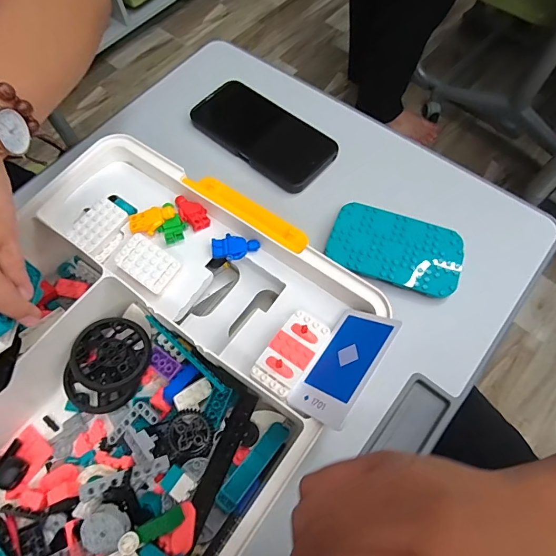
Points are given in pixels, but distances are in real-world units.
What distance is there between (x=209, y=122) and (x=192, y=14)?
134.6 cm

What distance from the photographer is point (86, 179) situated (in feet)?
1.163

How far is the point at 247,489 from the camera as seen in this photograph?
0.911 feet

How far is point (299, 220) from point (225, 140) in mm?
136

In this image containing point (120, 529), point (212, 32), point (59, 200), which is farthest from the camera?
point (212, 32)

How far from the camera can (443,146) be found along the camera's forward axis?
1.268 m

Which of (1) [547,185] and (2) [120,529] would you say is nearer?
(2) [120,529]

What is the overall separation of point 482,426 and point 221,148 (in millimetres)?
473

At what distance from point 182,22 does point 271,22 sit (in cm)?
33.9

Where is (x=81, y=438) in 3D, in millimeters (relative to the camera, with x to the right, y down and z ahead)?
(-158, 129, 318)

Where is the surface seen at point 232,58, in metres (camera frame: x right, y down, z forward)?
(-0.058, -0.285, 0.510)

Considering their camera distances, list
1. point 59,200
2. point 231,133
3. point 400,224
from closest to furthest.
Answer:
1. point 59,200
2. point 400,224
3. point 231,133

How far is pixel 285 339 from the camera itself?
0.292m

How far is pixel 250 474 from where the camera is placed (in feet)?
0.938

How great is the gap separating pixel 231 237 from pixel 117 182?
125 millimetres

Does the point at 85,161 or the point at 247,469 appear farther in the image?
the point at 85,161

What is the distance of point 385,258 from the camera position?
0.379 meters

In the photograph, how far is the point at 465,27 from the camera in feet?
4.593

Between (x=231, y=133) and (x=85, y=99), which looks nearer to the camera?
(x=231, y=133)

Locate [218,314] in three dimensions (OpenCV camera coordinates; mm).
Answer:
(-51, 31, 338)

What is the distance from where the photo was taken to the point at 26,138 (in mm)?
266

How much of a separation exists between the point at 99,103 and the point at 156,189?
121.4cm

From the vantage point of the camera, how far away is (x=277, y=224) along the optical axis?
1.109 feet
